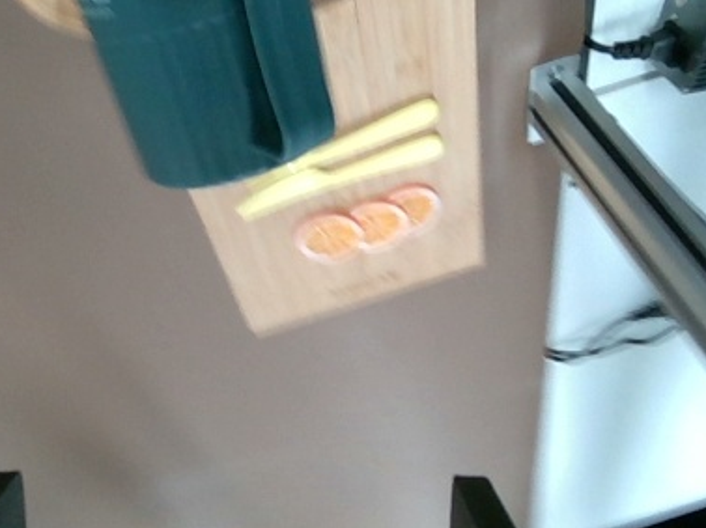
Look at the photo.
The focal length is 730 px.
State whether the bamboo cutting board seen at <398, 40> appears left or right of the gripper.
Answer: right
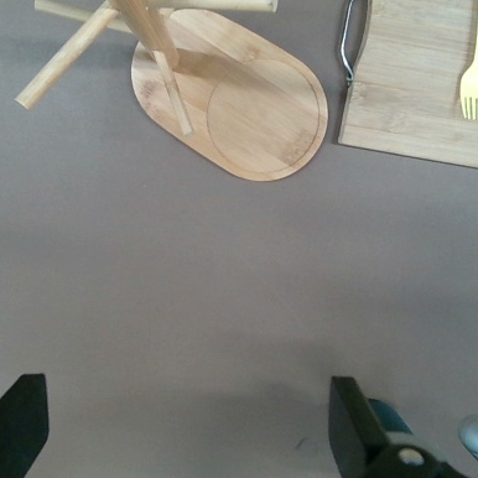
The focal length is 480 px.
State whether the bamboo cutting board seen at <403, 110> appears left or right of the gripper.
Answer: right
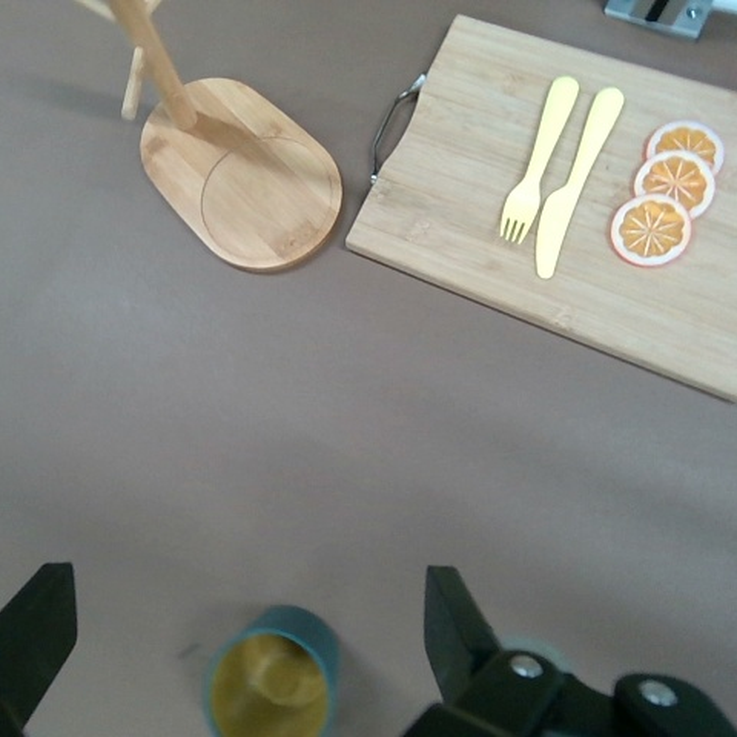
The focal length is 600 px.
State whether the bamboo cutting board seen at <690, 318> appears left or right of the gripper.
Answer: right
